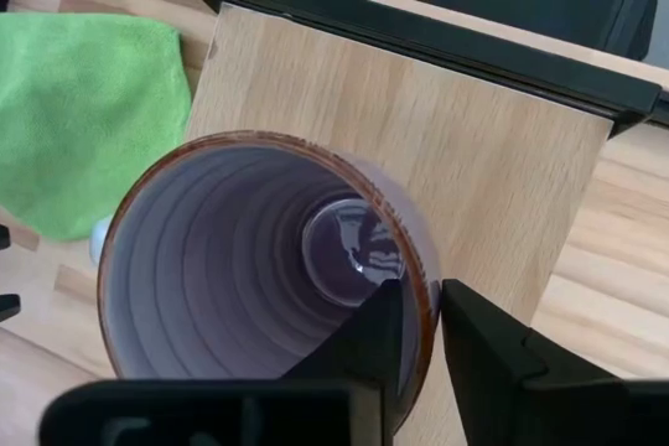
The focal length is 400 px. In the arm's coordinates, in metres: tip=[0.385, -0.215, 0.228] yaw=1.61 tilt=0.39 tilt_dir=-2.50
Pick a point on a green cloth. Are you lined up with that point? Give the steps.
Green cloth: at (92, 93)
Spot straight below the gripper: (427, 294)
Gap right in the picture ≈ -0.343 m
Gap up in the picture ≈ 0.132 m
Picture right, in the arm's axes = (cos(yaw), sin(yaw)) = (cos(1.61), sin(1.61)) = (-0.039, 0.999)
Picture up, in the arm's axes = (-sin(yaw), cos(yaw)) = (-0.999, -0.039)
Move = gap right × picture right + gap up × picture up = -0.343 × (-0.039, 0.999) + 0.132 × (-0.999, -0.039) = (-0.118, -0.348) m
New position = tip + move = (0.385, -0.215) + (-0.118, -0.348) = (0.267, -0.563) m
Distance to move = √((-0.118)² + (-0.348)²) = 0.367 m
Lined up (within 0.02 m)? 0.367 ≥ 0.02, so no
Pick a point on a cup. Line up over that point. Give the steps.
Cup: at (265, 227)
Spot straight below the gripper: (427, 294)
Gap right in the picture ≈ -0.062 m
Gap up in the picture ≈ 0.016 m
Picture right, in the arm's axes = (cos(yaw), sin(yaw)) = (cos(1.61), sin(1.61)) = (-0.039, 0.999)
Picture up, in the arm's axes = (-sin(yaw), cos(yaw)) = (-0.999, -0.039)
Move = gap right × picture right + gap up × picture up = -0.062 × (-0.039, 0.999) + 0.016 × (-0.999, -0.039) = (-0.014, -0.063) m
New position = tip + move = (0.385, -0.215) + (-0.014, -0.063) = (0.371, -0.278) m
Distance to move = √((-0.014)² + (-0.063)²) = 0.065 m
Already lined up (within 0.02 m)? 0.065 ≥ 0.02, so no
